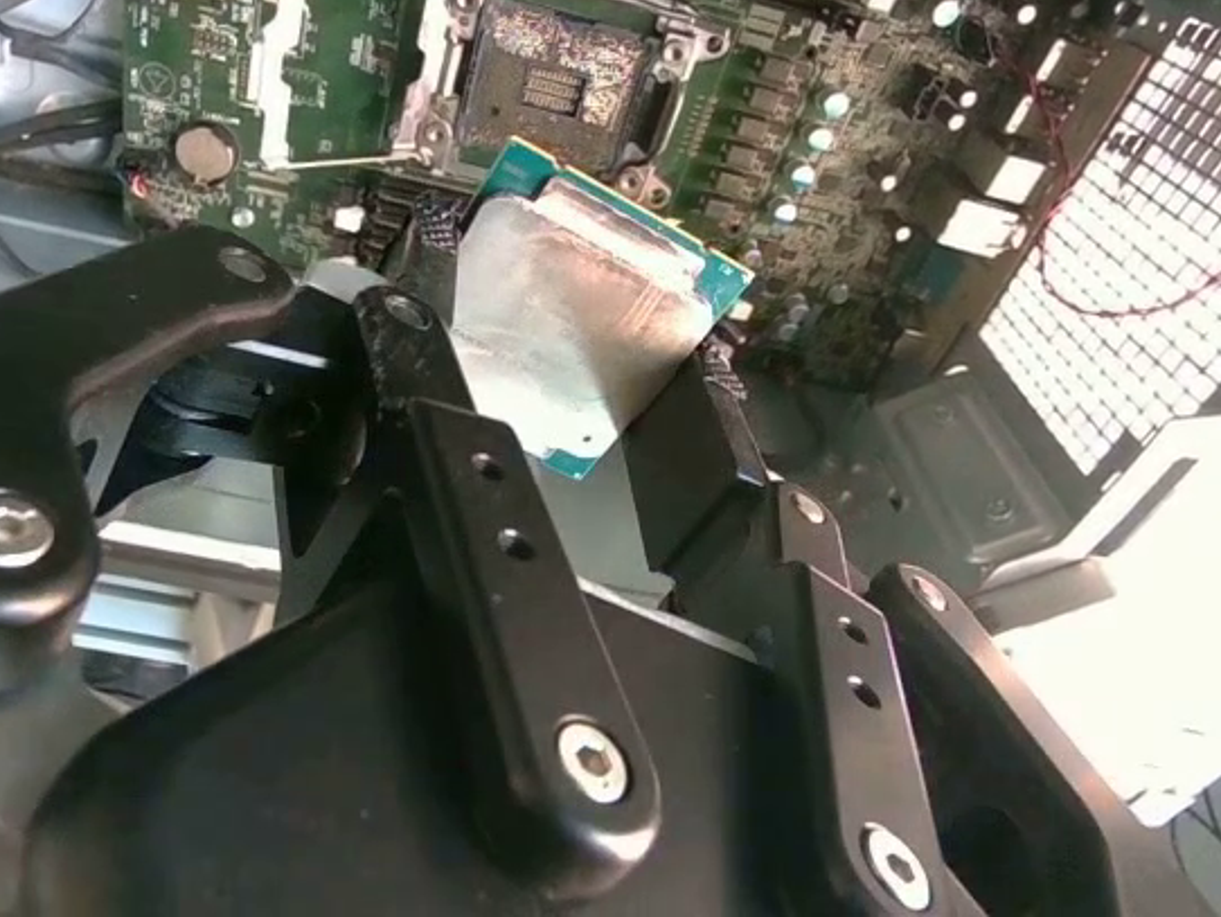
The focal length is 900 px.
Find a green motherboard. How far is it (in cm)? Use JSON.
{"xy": [737, 28], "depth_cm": 28.9}
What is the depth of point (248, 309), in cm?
9.7
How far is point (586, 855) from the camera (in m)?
0.057
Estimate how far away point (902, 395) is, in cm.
31.7
